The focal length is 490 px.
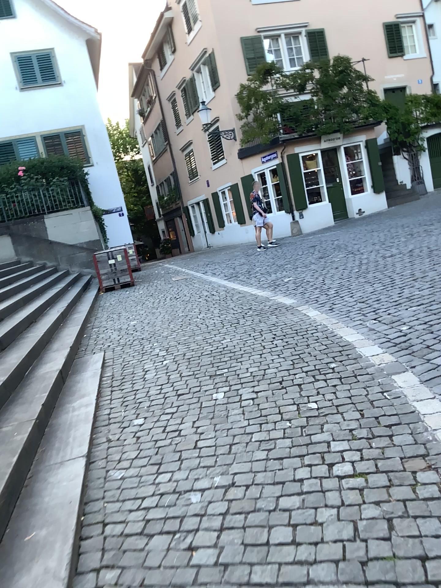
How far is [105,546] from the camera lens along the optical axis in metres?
2.05

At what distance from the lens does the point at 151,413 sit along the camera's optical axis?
3.40 metres

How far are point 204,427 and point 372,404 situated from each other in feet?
3.34

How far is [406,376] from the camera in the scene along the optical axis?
3.17 meters

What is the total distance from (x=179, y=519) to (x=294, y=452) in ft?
2.25

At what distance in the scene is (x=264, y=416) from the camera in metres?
3.02

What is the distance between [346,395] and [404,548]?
1395 millimetres

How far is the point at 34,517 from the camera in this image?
2279 mm

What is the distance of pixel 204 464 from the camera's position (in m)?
2.56

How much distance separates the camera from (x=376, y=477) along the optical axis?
7.06 feet

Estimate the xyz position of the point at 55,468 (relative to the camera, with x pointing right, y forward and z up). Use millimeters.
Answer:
(-924, 2744, -1018)

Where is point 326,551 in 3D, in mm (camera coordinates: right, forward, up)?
(389, 1775, -959)

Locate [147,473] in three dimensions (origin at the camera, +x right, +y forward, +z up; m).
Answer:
(-0.38, 2.58, -0.98)

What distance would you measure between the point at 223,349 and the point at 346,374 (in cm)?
148

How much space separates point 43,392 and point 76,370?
83 cm

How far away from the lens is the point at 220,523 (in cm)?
204

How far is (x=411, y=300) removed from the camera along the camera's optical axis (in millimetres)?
4820
